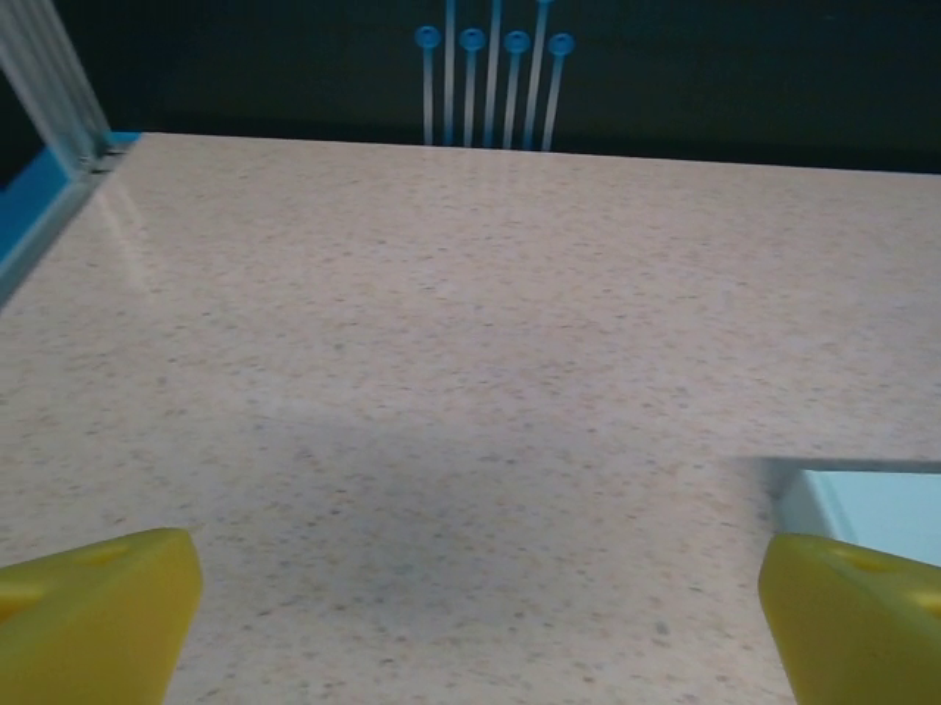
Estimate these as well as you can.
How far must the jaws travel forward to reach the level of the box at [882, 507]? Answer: 13.4 cm
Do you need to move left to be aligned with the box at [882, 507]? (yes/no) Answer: no
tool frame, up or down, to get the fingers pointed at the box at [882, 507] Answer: down
